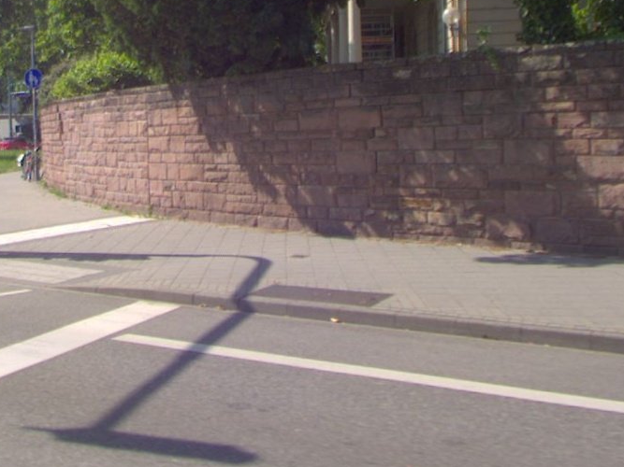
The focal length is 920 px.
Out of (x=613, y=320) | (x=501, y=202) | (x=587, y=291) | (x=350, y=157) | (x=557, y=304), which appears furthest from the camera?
(x=350, y=157)

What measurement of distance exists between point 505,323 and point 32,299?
4474 mm

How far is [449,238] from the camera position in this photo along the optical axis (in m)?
12.4

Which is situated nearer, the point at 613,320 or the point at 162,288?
the point at 613,320

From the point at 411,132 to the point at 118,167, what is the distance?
24.0 ft

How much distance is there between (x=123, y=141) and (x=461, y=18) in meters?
13.9

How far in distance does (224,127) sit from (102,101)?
454 cm

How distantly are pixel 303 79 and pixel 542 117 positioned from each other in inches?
139

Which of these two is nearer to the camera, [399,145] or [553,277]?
[553,277]

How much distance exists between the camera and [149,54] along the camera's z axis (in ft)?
49.3

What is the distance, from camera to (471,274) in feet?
34.1

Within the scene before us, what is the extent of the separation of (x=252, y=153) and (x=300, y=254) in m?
3.18

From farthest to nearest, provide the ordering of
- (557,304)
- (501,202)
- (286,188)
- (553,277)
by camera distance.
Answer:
(286,188) → (501,202) → (553,277) → (557,304)

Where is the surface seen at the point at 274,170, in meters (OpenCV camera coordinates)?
(-0.59, -0.93, 14.29)

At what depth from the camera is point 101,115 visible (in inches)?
728

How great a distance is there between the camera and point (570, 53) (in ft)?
37.2

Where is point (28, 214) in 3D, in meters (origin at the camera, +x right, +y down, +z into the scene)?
(-5.48, -0.30, 17.31)

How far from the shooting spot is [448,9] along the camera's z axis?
29.0m

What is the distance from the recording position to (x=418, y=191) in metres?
12.6

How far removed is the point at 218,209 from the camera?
15.3 meters

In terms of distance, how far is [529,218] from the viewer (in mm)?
11830

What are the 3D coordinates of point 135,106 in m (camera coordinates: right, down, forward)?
(-3.34, -2.32, 17.16)

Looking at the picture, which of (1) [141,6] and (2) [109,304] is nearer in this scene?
(2) [109,304]
